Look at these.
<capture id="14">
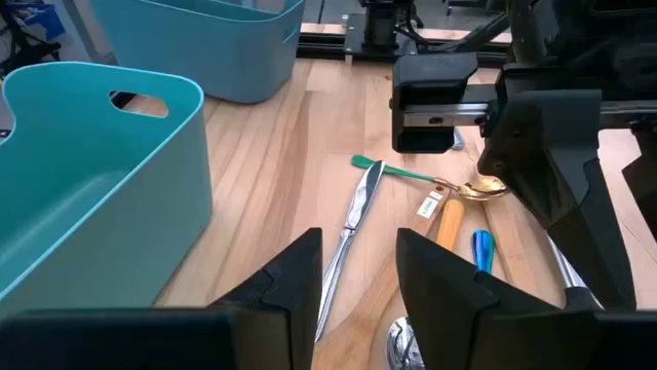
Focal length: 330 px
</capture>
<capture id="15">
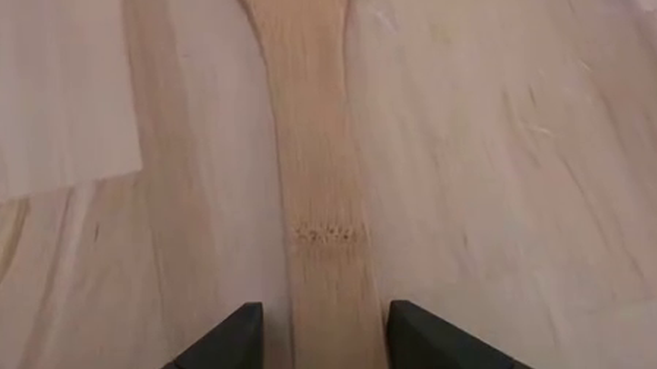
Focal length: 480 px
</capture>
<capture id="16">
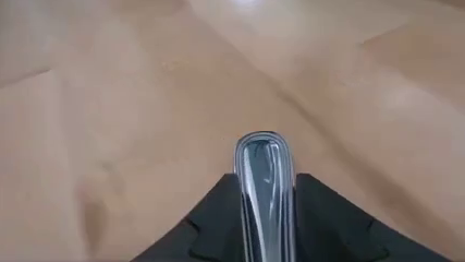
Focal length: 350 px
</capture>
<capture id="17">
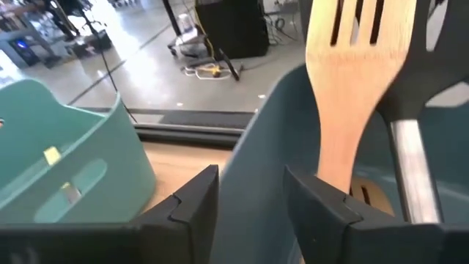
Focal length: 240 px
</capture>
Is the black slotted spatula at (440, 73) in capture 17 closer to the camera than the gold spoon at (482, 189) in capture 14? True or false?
true
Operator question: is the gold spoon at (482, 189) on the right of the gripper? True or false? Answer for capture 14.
true
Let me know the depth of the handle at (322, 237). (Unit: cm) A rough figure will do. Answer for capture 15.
11
